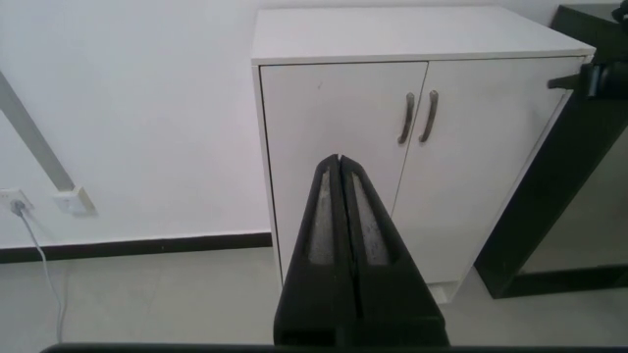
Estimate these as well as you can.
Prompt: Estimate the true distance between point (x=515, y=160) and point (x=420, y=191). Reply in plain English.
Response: Best guess: 7.1 inches.

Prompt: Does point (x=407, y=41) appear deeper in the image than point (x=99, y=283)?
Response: No

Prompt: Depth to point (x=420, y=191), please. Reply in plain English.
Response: Depth: 24.6 inches.

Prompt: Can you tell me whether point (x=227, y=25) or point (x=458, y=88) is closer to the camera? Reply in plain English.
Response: Looks like point (x=458, y=88).

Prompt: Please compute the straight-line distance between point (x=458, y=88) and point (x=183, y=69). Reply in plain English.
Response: Straight line: 21.6 inches.

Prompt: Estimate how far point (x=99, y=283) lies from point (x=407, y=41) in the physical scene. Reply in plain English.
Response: About 43.2 inches apart.

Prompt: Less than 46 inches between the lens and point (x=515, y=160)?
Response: Yes

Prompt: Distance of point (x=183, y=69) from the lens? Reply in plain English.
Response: Point (x=183, y=69) sits about 27.2 inches away.

